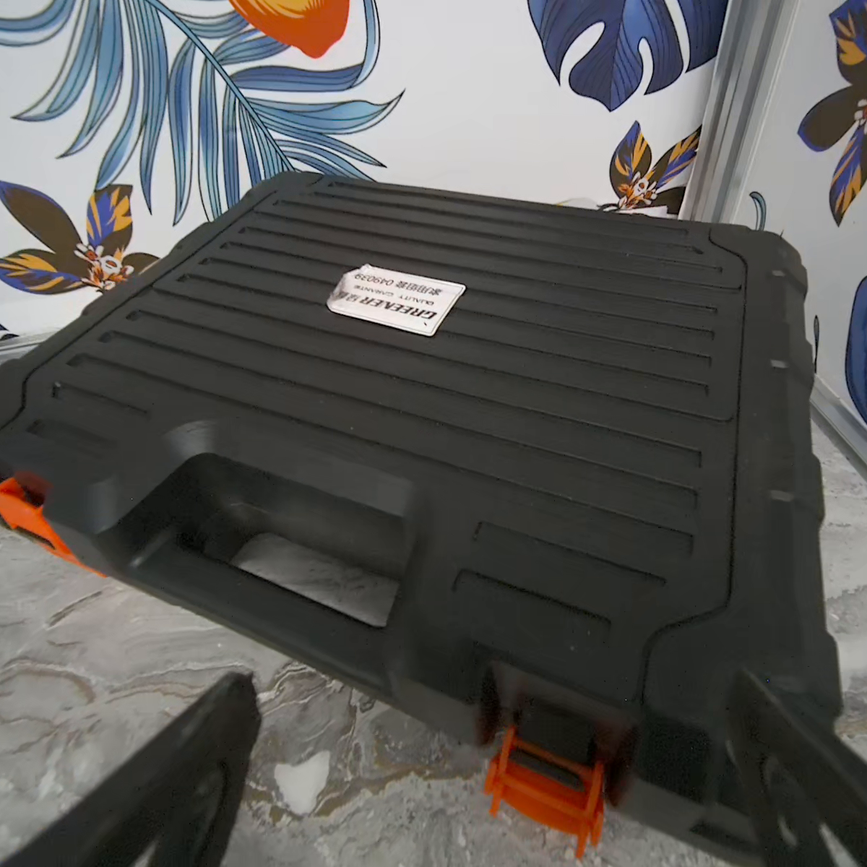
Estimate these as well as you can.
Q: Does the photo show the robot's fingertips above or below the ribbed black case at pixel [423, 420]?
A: Below
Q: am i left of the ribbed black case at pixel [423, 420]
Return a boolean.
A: False
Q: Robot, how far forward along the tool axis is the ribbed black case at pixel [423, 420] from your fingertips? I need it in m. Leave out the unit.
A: 0.114
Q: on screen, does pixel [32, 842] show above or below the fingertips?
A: Below
